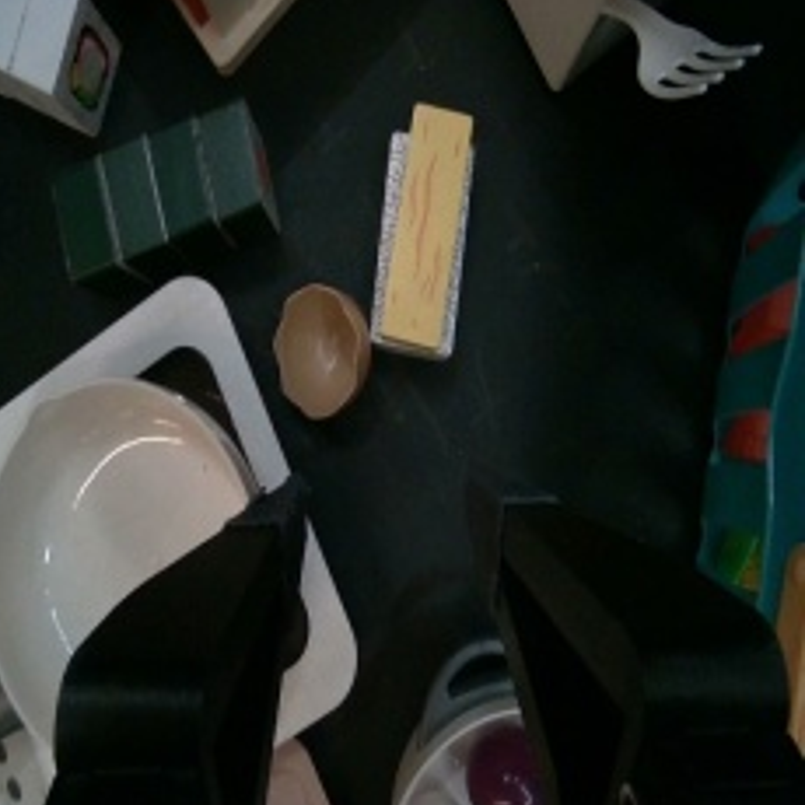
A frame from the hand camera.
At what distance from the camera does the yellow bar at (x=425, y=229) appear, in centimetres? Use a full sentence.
The range from the camera to the yellow bar at (x=425, y=229) is 23.2 cm.
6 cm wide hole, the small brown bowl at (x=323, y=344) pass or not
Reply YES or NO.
YES
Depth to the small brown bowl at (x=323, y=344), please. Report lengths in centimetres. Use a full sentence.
The estimated depth of the small brown bowl at (x=323, y=344) from the camera is 24.6 cm.
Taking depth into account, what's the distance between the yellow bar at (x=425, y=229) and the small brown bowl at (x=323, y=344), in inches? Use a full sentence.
Measured in 3D, the distance from the yellow bar at (x=425, y=229) to the small brown bowl at (x=323, y=344) is 2.3 in.
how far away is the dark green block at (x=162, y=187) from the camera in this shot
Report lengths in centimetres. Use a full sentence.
Relative to the camera, the dark green block at (x=162, y=187) sits at a depth of 23.3 cm.
